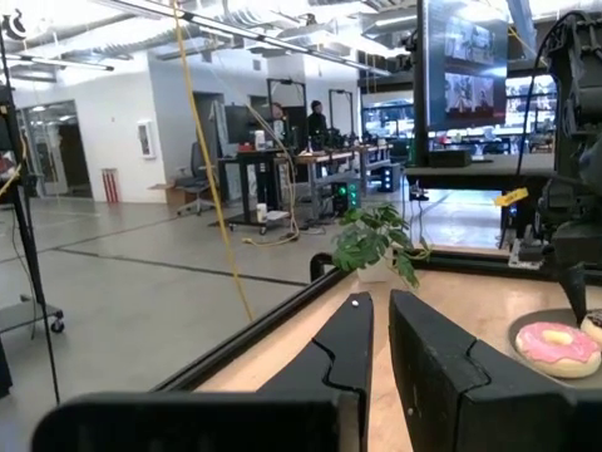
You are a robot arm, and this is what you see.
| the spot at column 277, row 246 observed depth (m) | 3.85 |
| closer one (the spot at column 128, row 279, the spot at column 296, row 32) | spot at column 128, row 279 |
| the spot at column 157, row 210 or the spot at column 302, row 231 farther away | spot at column 157, row 210 |
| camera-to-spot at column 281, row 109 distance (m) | 4.67 |
